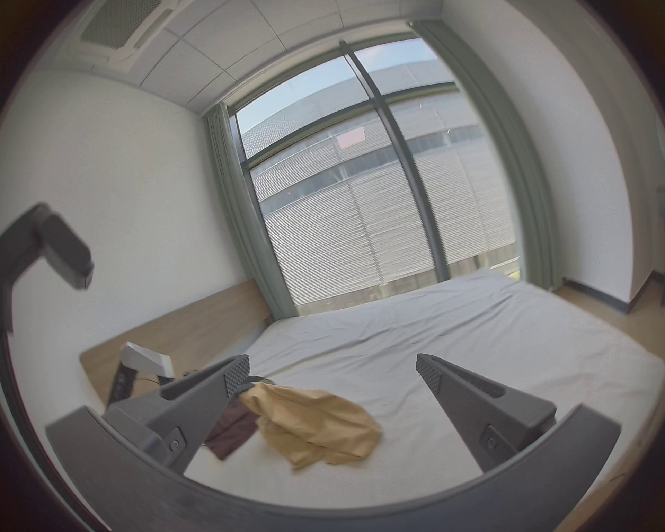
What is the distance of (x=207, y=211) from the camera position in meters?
1.410

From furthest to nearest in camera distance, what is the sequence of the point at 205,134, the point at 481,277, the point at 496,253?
the point at 205,134
the point at 496,253
the point at 481,277

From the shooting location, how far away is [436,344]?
0.652 meters

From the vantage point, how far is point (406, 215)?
4.627 feet

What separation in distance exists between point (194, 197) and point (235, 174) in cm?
43.9

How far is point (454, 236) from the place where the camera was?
1.247 meters

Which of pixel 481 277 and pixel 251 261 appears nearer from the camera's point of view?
pixel 481 277

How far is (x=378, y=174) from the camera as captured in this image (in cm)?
140.8

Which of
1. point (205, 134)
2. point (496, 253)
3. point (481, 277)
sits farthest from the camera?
point (205, 134)

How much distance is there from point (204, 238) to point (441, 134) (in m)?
2.166

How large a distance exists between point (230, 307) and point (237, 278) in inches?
13.62

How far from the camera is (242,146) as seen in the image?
1.651m

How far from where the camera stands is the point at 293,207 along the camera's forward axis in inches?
64.50

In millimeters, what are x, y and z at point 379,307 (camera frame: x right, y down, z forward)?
(340, 297, 1258)

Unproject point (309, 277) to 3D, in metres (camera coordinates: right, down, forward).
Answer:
(-0.215, 0.108, 1.701)

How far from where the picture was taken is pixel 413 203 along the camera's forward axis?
1.379 m

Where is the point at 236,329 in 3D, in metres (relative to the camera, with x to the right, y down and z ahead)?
(-0.748, 0.497, 1.267)

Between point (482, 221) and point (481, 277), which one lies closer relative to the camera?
point (481, 277)

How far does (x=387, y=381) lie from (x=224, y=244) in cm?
166.4

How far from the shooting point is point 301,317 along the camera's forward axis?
1.609 metres

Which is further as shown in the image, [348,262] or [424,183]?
[348,262]

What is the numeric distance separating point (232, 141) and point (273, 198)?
2.556 feet

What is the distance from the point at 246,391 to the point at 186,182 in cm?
167.5
